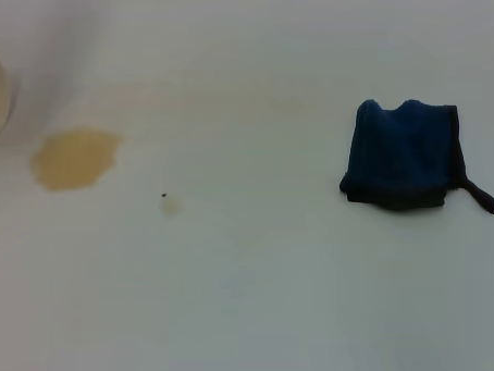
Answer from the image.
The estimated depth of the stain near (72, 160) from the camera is 624 millimetres.
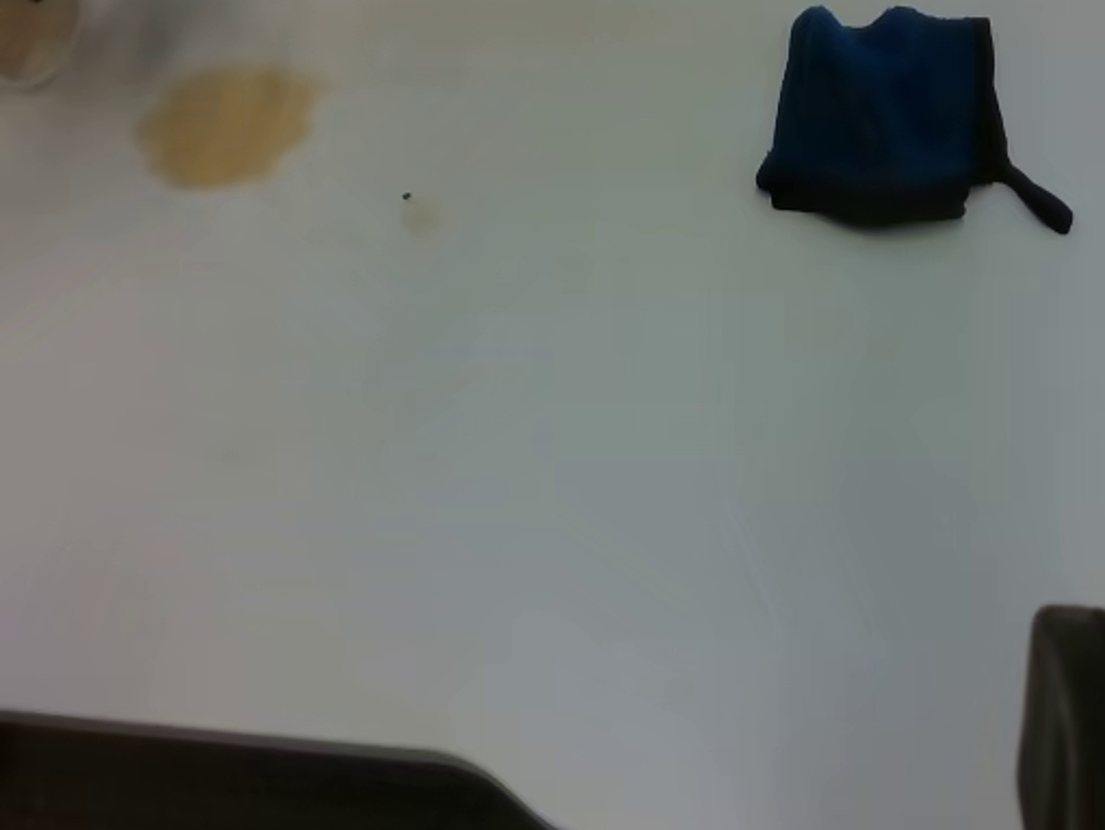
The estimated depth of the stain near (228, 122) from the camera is 626 millimetres.
